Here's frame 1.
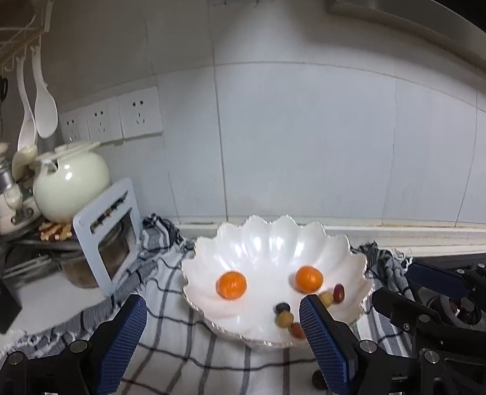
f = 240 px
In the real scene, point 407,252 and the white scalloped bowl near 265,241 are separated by 13.0 inches, point to point.
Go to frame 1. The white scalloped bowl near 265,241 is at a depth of 17.9 inches.
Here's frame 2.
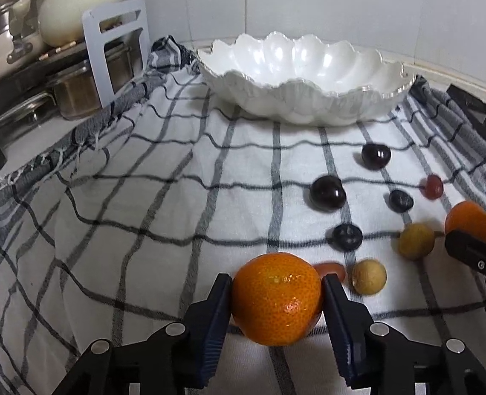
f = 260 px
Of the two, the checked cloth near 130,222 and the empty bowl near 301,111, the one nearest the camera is the checked cloth.
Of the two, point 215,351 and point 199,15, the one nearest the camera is point 215,351.
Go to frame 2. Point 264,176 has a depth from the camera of 8.9 inches.
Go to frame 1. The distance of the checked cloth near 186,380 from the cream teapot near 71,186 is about 13.5 inches.
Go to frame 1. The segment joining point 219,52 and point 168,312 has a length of 17.5 inches.
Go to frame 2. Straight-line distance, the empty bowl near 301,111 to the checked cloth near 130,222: 7.1 inches.
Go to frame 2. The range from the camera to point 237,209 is 7.8 inches.
